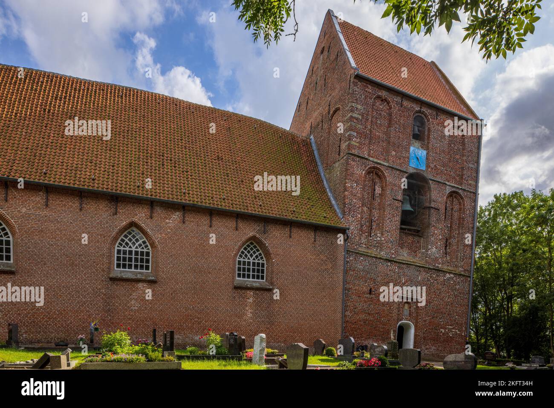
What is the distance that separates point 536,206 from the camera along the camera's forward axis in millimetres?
27391

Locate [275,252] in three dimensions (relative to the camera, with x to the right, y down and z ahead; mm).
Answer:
(-72, 1810, 16312)

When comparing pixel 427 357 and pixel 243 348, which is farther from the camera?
pixel 427 357

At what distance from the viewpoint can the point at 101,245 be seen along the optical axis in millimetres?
13828

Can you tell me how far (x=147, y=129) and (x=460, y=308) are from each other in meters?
15.9

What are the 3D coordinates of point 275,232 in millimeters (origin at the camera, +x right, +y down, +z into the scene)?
(-40, 1083, 16453)

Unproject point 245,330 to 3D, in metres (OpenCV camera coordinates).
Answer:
(-1.13, 4.50, 15.42)

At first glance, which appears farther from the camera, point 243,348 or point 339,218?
point 339,218

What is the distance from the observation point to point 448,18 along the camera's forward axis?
579 centimetres

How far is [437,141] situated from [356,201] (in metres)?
5.78

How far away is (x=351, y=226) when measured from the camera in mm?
17797

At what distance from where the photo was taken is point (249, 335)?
1545 centimetres

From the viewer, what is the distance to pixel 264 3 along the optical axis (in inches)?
301

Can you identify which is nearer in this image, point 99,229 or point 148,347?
point 148,347

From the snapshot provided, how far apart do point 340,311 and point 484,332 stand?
23.7 metres

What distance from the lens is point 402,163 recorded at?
64.1ft

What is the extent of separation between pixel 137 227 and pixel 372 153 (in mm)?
10294

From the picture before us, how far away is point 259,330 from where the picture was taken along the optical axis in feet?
51.2

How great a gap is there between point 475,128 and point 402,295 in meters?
9.86

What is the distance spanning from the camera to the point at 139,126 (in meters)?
17.1

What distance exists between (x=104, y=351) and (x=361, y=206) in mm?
11463
